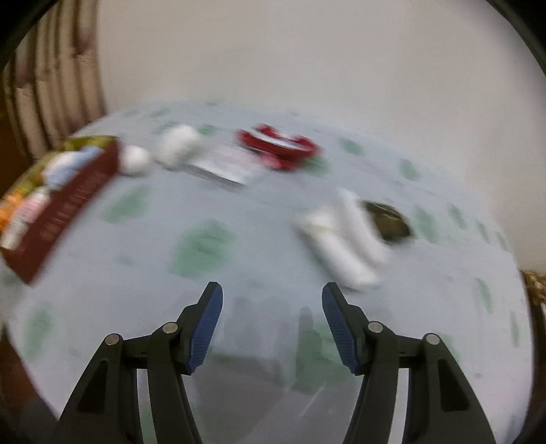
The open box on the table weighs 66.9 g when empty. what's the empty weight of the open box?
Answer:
66.9 g
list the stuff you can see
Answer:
table with a green-patterned cloth, dark red box with items in it, several small wrapped-looking items, black gripper fingers, striped curtain
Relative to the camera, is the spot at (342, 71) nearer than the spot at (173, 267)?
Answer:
No.
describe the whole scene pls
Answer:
A blurry view over a table covered in a pale cloth with green leaf-like marks. A dark red open box full of colorful items sits at the left edge, and several small white, red and dark items are scattered on the cloth. Two black gripper fingers poke in from the bottom, and there's a striped curtain at the upper left.
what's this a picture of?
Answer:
A robot gripper's view of a cloth-covered table with small wrapped-looking items scattered on it and an open box at the side.
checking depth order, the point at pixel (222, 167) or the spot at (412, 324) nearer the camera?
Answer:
The spot at (412, 324).
